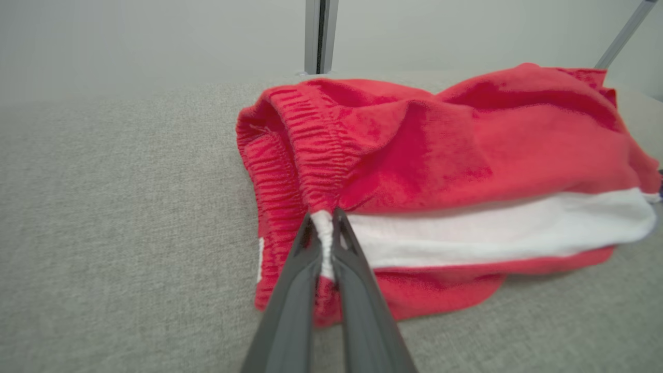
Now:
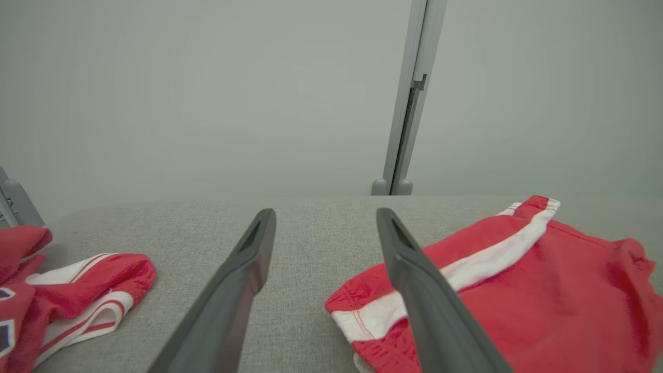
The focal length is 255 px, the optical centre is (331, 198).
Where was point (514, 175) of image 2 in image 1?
[444, 63]
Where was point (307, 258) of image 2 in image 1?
[157, 143]
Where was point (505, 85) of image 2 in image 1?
out of view
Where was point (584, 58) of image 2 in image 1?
out of view
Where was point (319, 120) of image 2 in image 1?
out of view
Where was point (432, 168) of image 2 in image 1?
[360, 56]
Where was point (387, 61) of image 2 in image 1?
out of view
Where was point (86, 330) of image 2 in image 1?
out of view
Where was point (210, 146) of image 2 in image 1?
[60, 39]
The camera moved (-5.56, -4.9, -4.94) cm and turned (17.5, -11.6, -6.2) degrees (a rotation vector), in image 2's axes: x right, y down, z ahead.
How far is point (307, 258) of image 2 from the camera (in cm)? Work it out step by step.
Same point in image 1: (157, 143)
Lens distortion: small
With the camera's turn undone = (157, 143) rotated by (-17.5, 11.6, 6.2) degrees = (230, 210)
Shift in x = 230 − 307 = -77 px
Pixels from centre = 230 − 331 = -101 px
Depth = (focal length × move right − pixels from centre × move ahead) / shift = (255 × (-5.56) − (-101) × (-4.94)) / (-77) = (-1417.8 − 498.94) / (-77) = -1916.74 / (-77) = 24.9 cm
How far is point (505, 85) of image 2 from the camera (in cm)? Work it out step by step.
Same point in image 1: out of view, so can't triangulate
Depth ≈ 59.5 cm
